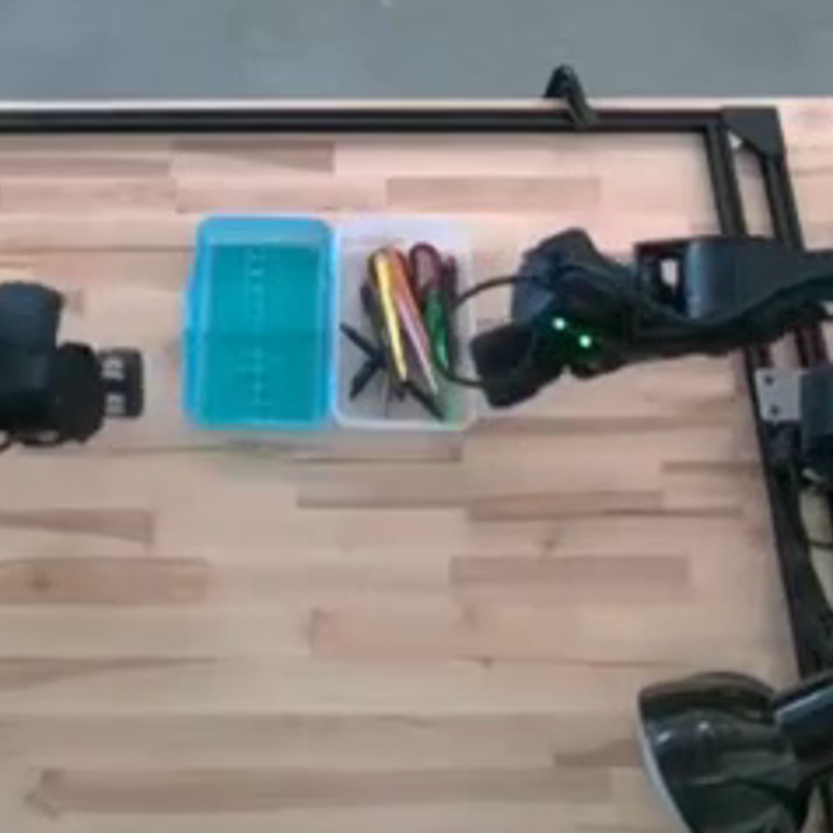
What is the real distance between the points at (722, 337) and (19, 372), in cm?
48.6
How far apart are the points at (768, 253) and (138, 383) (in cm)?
47.9
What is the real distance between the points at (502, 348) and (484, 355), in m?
0.01
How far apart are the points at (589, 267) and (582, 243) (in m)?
0.13
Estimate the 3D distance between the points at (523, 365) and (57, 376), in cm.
36.3
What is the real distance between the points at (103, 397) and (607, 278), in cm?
40.2
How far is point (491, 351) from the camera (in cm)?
88.0
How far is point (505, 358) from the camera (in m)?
0.88
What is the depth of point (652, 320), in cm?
77.3
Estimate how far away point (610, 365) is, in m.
0.86
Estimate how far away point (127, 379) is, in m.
0.89
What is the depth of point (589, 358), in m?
0.88
